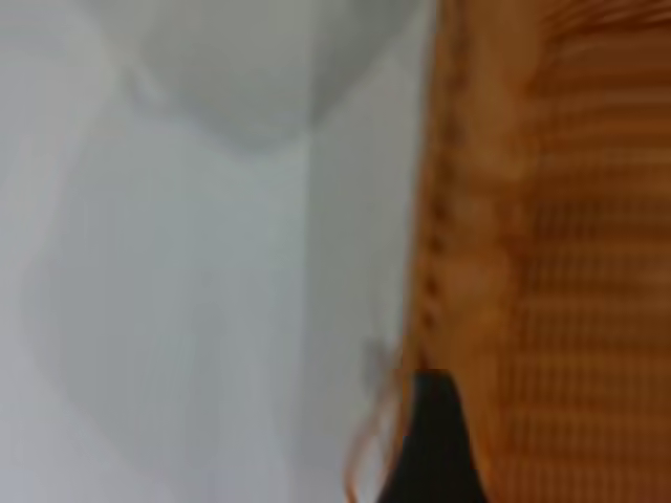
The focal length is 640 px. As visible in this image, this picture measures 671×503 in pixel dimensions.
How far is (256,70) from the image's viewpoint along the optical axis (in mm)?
316

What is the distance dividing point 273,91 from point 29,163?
0.475 ft

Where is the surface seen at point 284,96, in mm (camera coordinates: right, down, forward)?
(-28, -79, 311)

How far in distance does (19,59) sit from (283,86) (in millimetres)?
152

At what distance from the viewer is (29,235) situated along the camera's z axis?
0.36 meters

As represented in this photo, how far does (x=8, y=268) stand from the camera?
0.36 metres

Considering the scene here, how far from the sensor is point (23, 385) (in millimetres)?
366

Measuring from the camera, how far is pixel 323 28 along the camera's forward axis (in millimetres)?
302

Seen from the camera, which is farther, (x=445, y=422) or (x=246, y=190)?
(x=246, y=190)

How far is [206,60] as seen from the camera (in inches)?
12.63

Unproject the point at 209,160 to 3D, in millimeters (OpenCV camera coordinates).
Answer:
(-68, -50, 327)

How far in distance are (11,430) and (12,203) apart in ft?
0.42

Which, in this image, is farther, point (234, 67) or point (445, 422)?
point (234, 67)

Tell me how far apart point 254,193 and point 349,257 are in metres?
0.06

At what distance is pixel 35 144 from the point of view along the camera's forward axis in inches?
13.81

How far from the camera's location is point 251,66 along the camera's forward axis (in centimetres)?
31.7
